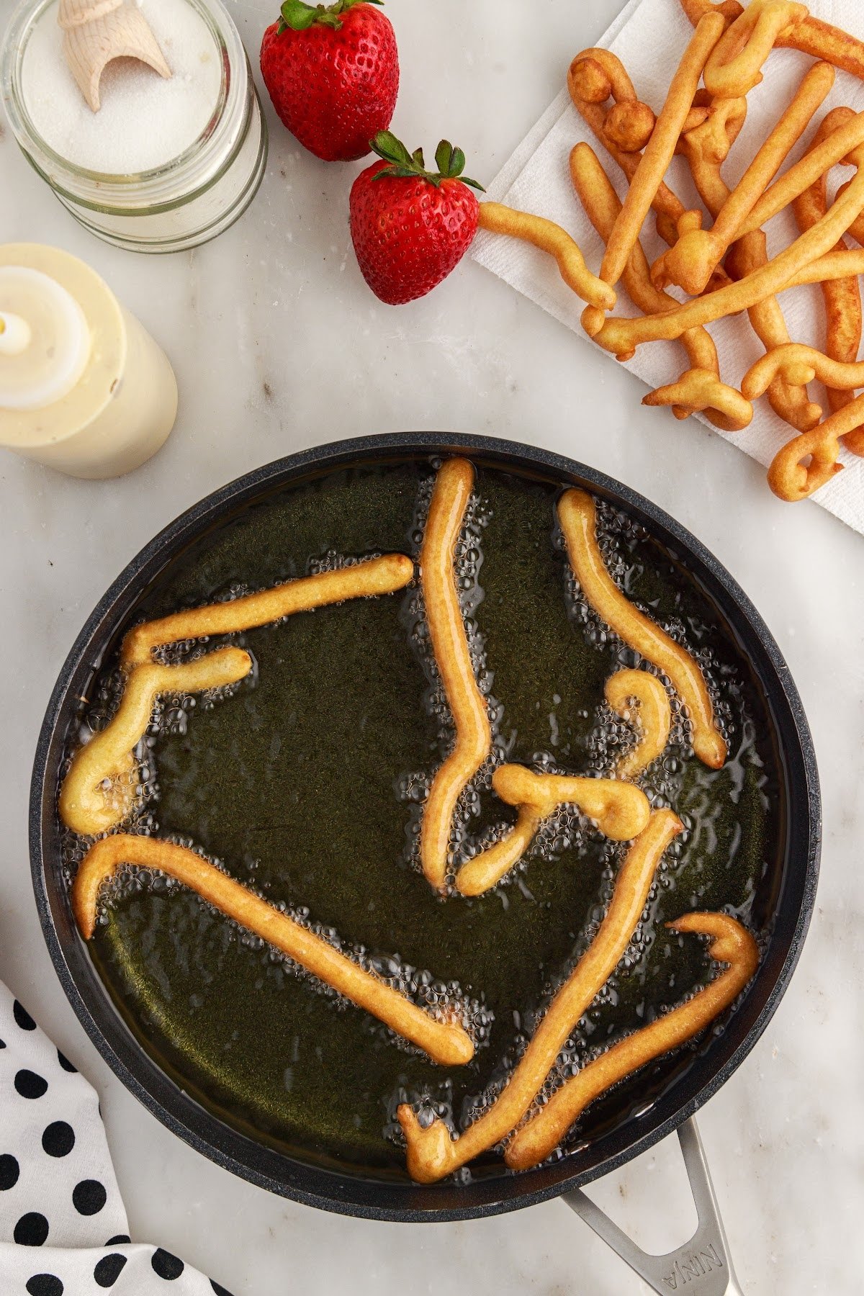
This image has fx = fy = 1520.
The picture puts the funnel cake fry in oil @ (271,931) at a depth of 0.52 m.
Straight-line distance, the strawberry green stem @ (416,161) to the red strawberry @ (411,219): 0.02 m.
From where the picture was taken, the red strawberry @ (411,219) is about 0.52 m away.
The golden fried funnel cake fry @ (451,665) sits 0.52 m from the camera.
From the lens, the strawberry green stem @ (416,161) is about 0.52 m away.
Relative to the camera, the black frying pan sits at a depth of 0.53 m.
